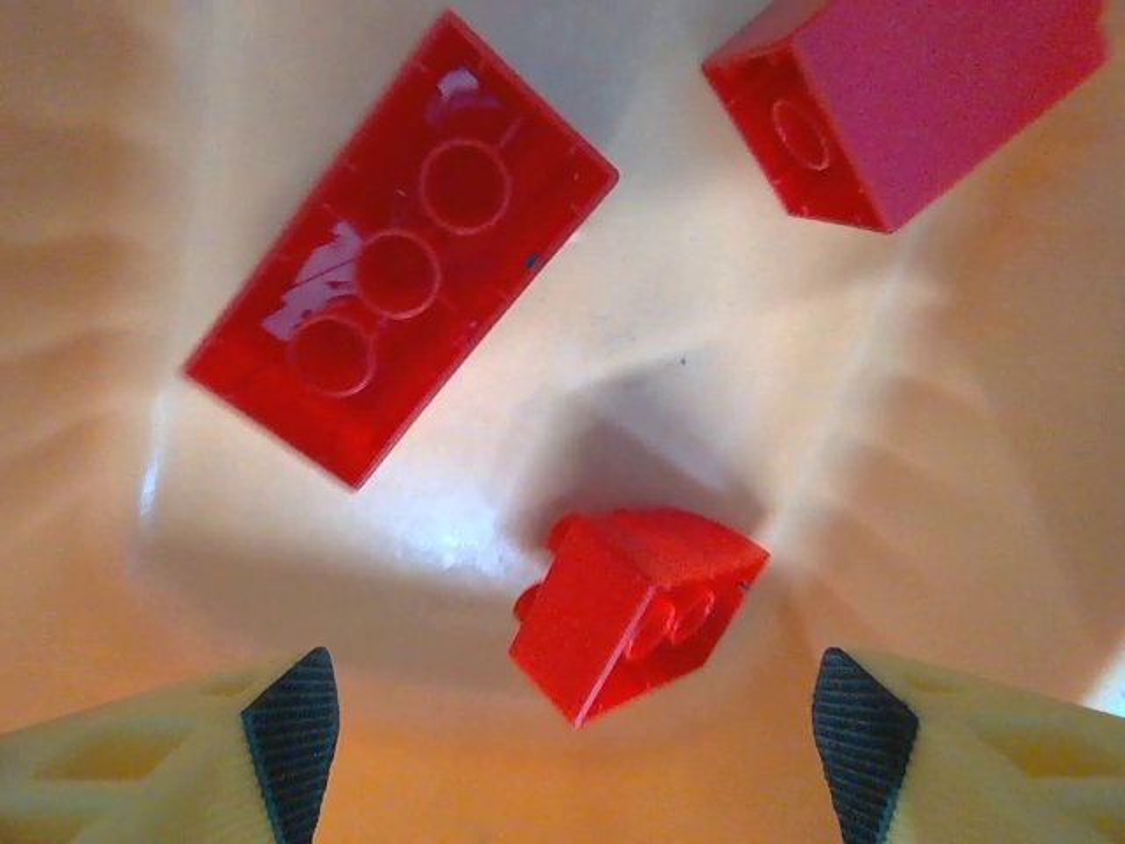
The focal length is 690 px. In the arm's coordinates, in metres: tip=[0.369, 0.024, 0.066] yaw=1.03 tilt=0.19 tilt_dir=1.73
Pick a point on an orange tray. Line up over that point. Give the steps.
Orange tray: at (704, 370)
Going straight down, the gripper lands at: (546, 561)
Offset right in the picture: about 0.034 m
Offset up in the picture: about 0.030 m
Picture right, in the arm's axes = (cos(yaw), sin(yaw)) = (cos(1.03), sin(1.03)) = (0.515, 0.857)
Picture up, in the arm's axes = (-sin(yaw), cos(yaw)) = (-0.857, 0.515)
Move = offset right * picture right + offset up * picture up = 0.034 * (0.515, 0.857) + 0.030 * (-0.857, 0.515) = (-0.008, 0.045) m
Goal = tip + move = (0.369, 0.024) + (-0.008, 0.045) = (0.361, 0.069) m
Distance to move = sqrt((-0.008)^2 + 0.045^2) = 0.046 m
Lined up before moving (within 0.02 m)? 0.046 >= 0.02, so no
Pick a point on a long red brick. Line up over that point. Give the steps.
Long red brick: at (399, 273)
Going straight down, the gripper lands at: (546, 561)
Offset right in the picture: about -0.021 m
Offset up in the picture: about 0.052 m
Picture right, in the arm's axes = (cos(yaw), sin(yaw)) = (cos(1.03), sin(1.03)) = (0.515, 0.857)
Picture up, in the arm's axes = (-sin(yaw), cos(yaw)) = (-0.857, 0.515)
Move = offset right * picture right + offset up * picture up = -0.021 * (0.515, 0.857) + 0.052 * (-0.857, 0.515) = (-0.055, 0.009) m
Goal = tip + move = (0.369, 0.024) + (-0.055, 0.009) = (0.314, 0.033) m
Distance to move = sqrt((-0.055)^2 + 0.009^2) = 0.056 m
Lined up before moving (within 0.02 m)? 0.056 >= 0.02, so no
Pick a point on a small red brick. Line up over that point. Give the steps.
Small red brick: at (633, 605)
Going straight down, the gripper lands at: (546, 561)
Offset right in the picture: about 0.013 m
Offset up in the picture: about -0.003 m
Picture right, in the arm's axes = (cos(yaw), sin(yaw)) = (cos(1.03), sin(1.03)) = (0.515, 0.857)
Picture up, in the arm's axes = (-sin(yaw), cos(yaw)) = (-0.857, 0.515)
Move = offset right * picture right + offset up * picture up = 0.013 * (0.515, 0.857) + (-0.003) * (-0.857, 0.515) = (0.009, 0.010) m
Goal = tip + move = (0.369, 0.024) + (0.009, 0.010) = (0.378, 0.034) m
Distance to move = sqrt(0.009^2 + 0.010^2) = 0.013 m
Lined up before moving (within 0.02 m)? 0.013 < 0.02, so yes
